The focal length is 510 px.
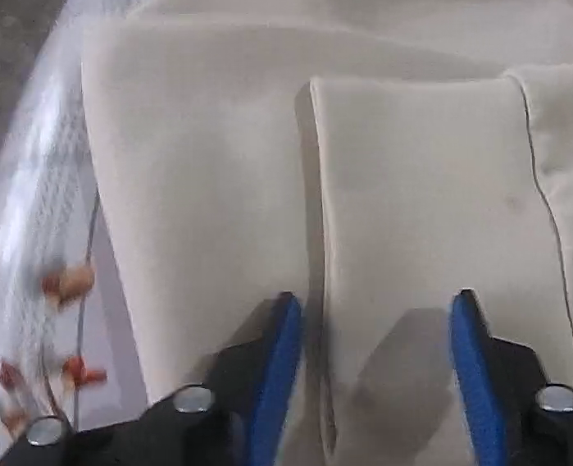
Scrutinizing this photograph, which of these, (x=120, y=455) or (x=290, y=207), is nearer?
(x=120, y=455)

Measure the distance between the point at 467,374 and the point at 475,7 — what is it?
0.159 m

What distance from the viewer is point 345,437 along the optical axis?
0.113 m

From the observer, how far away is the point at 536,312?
0.120 metres

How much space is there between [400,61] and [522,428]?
0.122m

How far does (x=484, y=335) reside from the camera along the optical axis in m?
0.092

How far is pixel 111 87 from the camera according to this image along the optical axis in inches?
5.66

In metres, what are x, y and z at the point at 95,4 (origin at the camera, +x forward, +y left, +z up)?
(0.187, 0.085, 0.092)

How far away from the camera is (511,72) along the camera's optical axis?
151 mm

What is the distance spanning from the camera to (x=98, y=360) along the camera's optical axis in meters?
0.130

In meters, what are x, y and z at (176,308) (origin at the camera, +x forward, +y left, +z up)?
(0.117, 0.026, -0.018)

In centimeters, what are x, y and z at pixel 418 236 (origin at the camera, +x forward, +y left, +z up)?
(12.7, -3.4, -0.1)

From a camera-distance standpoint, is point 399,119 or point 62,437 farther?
point 399,119

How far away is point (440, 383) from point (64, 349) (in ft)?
0.331

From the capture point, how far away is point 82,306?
13.5 centimetres

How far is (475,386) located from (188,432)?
2.00 inches

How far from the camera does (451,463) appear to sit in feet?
0.359

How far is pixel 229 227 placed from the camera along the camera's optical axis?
4.97 inches

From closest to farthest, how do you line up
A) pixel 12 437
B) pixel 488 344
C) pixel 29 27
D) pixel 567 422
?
1. pixel 567 422
2. pixel 488 344
3. pixel 12 437
4. pixel 29 27

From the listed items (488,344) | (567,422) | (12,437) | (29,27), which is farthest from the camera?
(29,27)

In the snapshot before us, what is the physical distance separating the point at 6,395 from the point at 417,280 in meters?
0.120

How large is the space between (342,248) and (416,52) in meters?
0.077

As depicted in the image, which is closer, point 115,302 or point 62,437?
point 62,437
